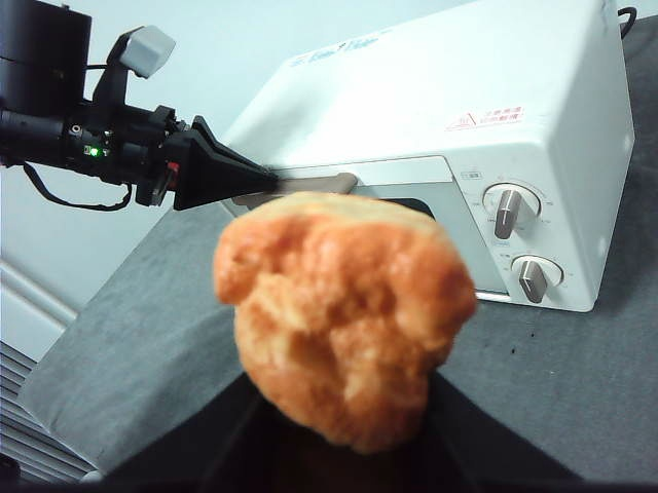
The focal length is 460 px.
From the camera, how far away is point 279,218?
0.081 metres

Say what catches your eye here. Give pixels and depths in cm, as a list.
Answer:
- oven (495, 93): 31.1 cm
- golden-orange bread (344, 318): 7.7 cm

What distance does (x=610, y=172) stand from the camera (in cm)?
37.9

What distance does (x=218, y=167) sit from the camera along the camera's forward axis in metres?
0.391

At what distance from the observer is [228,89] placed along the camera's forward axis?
39.68 inches

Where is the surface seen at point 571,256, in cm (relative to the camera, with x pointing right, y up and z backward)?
(16.4, -0.8, -32.7)

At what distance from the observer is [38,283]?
1500 mm

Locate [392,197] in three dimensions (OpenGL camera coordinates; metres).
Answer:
(0.044, 0.038, -0.369)

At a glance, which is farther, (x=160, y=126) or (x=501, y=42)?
(x=160, y=126)

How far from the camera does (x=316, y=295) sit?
75mm

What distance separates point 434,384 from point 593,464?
30.5 cm

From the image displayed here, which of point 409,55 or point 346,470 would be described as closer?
point 346,470

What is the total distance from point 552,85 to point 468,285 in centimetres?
25.7

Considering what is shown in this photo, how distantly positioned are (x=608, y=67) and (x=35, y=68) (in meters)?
0.418

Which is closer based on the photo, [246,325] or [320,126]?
[246,325]

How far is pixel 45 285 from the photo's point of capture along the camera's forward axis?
1509 mm

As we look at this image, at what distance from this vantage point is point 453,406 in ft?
0.282

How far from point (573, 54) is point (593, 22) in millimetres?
45
